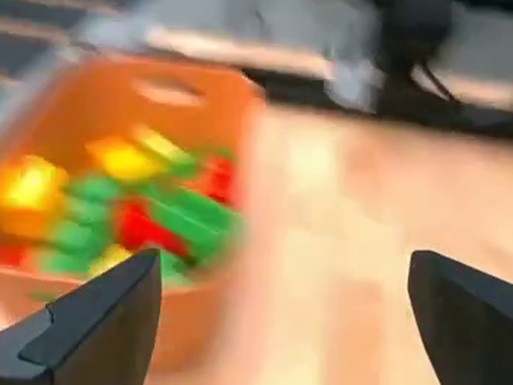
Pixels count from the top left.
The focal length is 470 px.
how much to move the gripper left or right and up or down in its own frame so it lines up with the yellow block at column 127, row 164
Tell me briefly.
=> Shift 12.8cm left and 7.4cm down.
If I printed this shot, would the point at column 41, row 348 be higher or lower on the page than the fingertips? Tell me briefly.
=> The point at column 41, row 348 is lower in the shot.
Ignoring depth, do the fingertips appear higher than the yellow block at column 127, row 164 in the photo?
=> No.
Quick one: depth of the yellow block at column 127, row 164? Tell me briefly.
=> Roughly 46.6cm.
